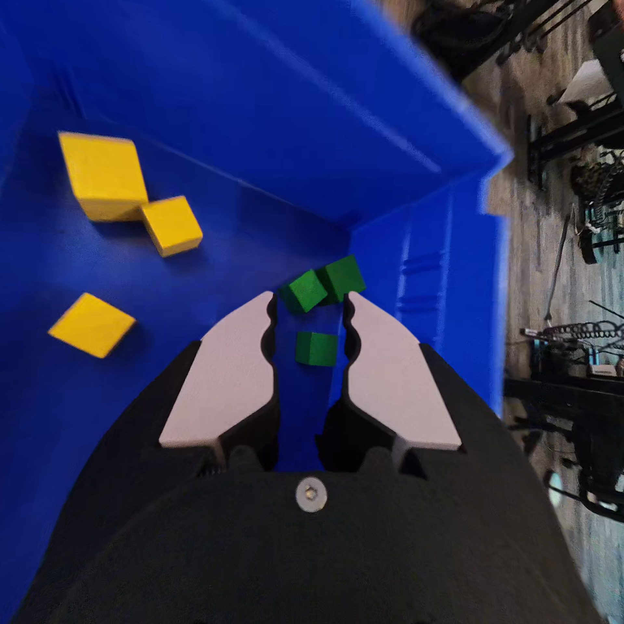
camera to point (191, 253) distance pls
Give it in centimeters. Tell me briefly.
Point (191, 253) lies at roughly 14.7 centimeters from the camera.
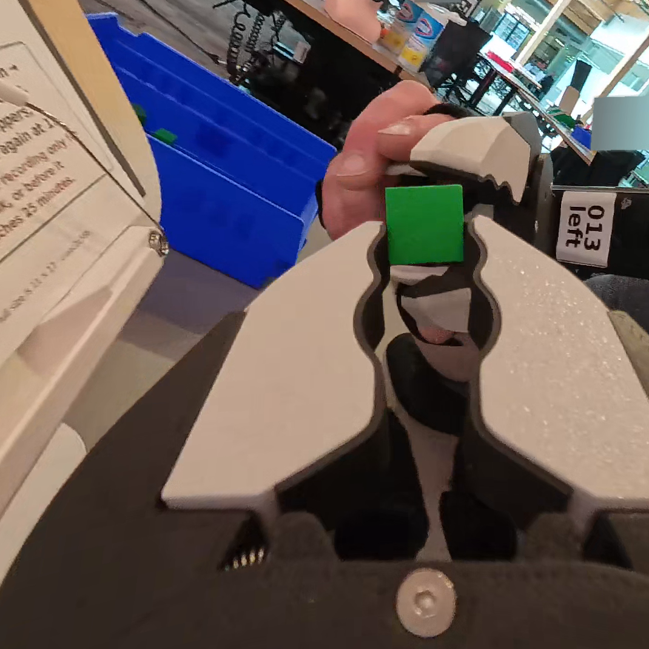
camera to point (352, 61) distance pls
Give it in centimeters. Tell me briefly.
Point (352, 61) lies at roughly 163.6 centimeters from the camera.
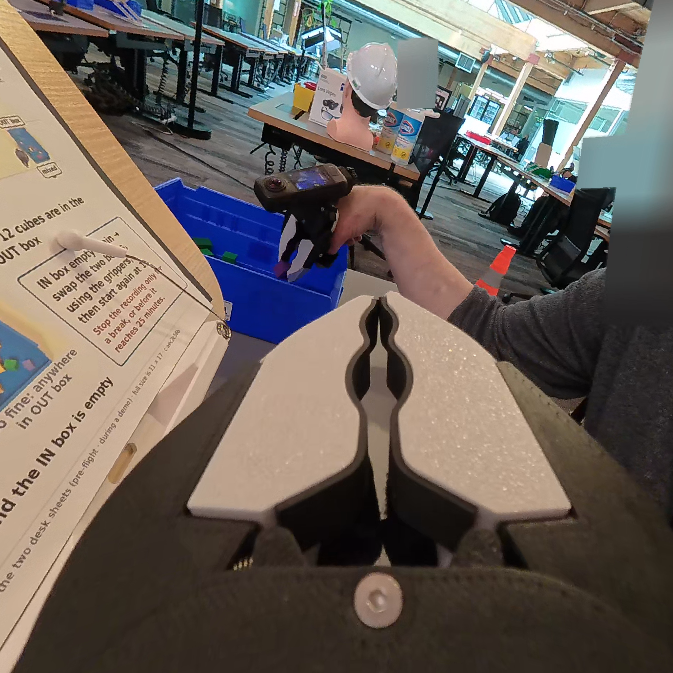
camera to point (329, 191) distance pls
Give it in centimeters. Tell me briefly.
Point (329, 191) lies at roughly 48.6 centimeters from the camera.
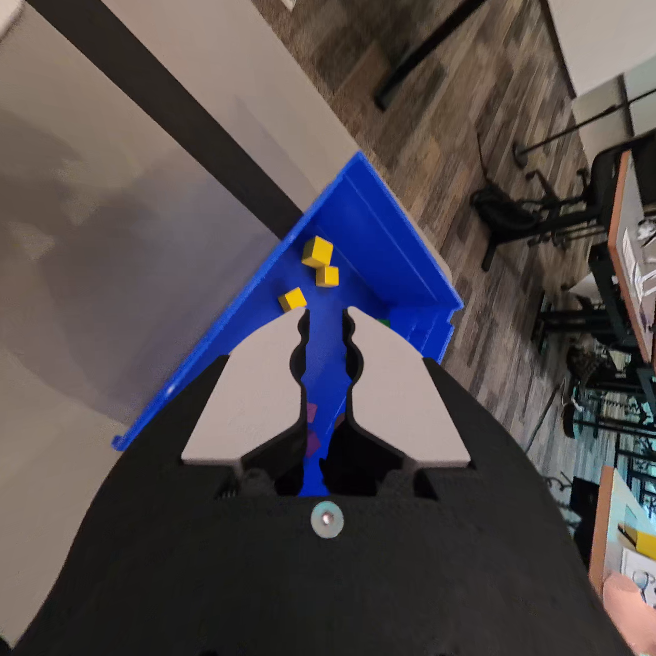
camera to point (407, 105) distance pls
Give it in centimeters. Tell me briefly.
Point (407, 105) lies at roughly 156.4 centimeters from the camera.
